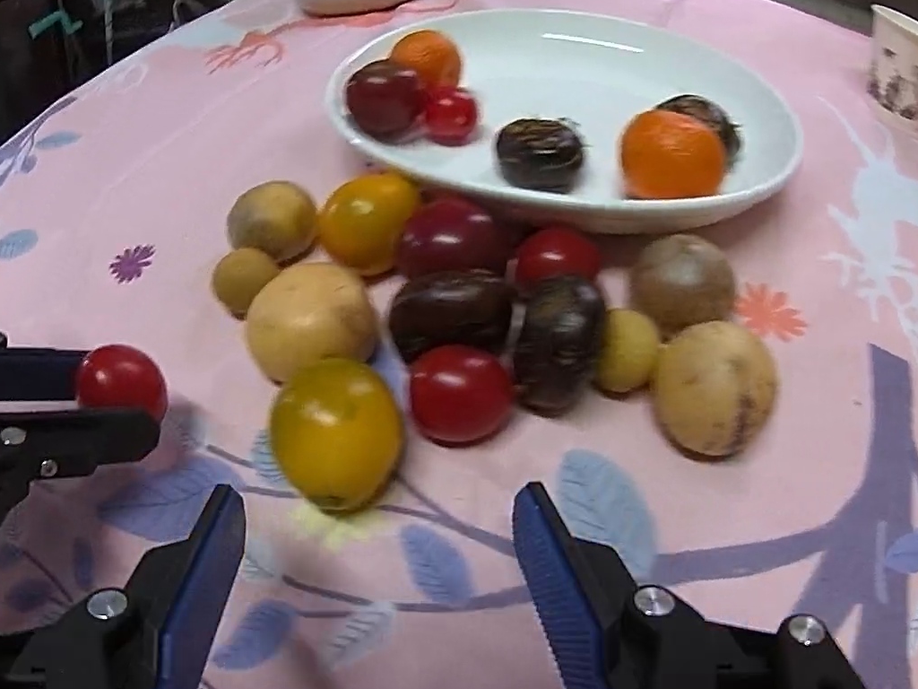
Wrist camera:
1. From the camera's view, which side of the red cherry tomato located at (x=461, y=390) should I push, left or right, to slide it away from the yellow-green fruit located at (x=630, y=338)?
Right
2. If the arm must stay on the far side of the yellow-green fruit located at (x=630, y=338) from the red cherry tomato located at (x=461, y=390), which side of the yellow-green fruit located at (x=630, y=338) should it be on, right or left?
Right
